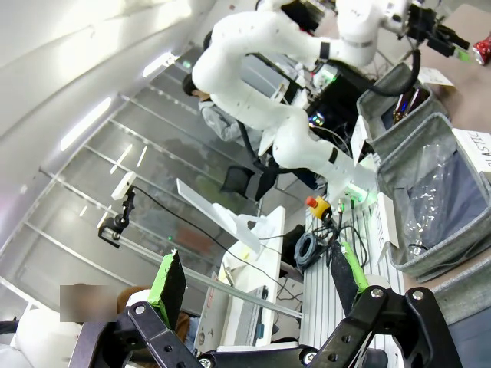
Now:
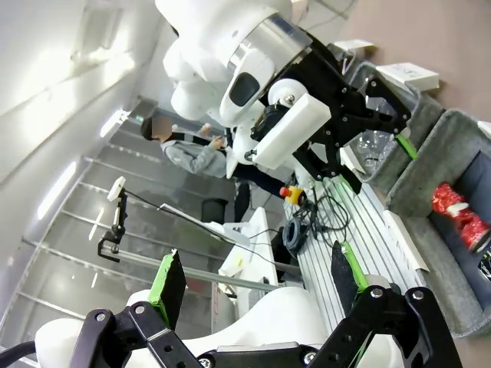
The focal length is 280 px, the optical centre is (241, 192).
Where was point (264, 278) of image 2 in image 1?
[264, 287]
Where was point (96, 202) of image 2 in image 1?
[122, 142]
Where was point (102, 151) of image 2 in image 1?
[140, 92]
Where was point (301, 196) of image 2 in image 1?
[327, 213]
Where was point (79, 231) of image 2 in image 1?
[98, 169]
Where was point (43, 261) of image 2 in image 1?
[55, 195]
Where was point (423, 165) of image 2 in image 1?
[463, 282]
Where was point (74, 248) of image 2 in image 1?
[90, 187]
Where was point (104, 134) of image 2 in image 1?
[146, 75]
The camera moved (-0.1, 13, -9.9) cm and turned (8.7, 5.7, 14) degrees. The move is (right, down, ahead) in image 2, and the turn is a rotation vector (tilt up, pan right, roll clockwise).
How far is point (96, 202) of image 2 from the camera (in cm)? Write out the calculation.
Match in image 1: (122, 142)
Lens distortion: too large to triangulate
Depth by eye ≈ 271.3 cm
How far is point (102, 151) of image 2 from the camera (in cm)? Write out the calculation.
Match in image 1: (140, 92)
Lens distortion: too large to triangulate
Depth by eye ≈ 327.1 cm
